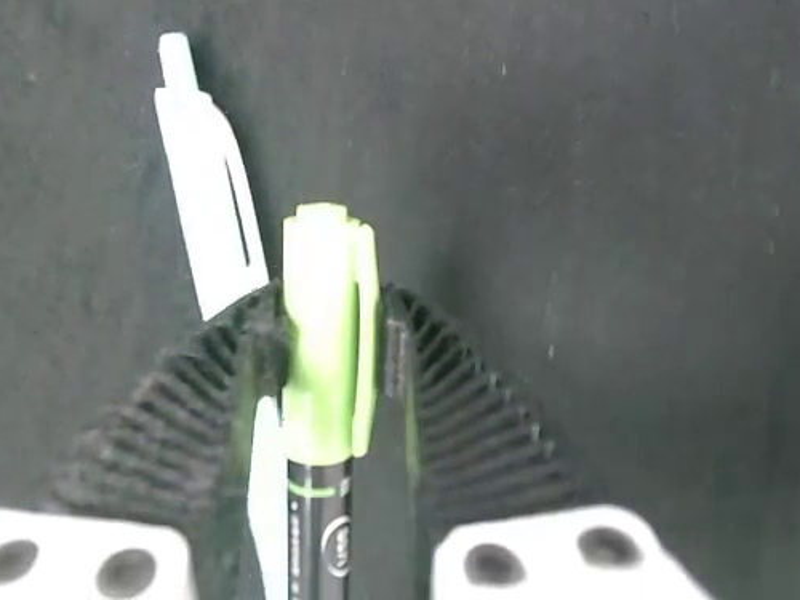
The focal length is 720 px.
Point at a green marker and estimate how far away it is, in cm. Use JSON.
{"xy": [332, 276], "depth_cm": 12.1}
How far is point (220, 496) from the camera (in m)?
0.09
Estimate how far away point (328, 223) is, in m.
0.12
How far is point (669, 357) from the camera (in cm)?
16.5
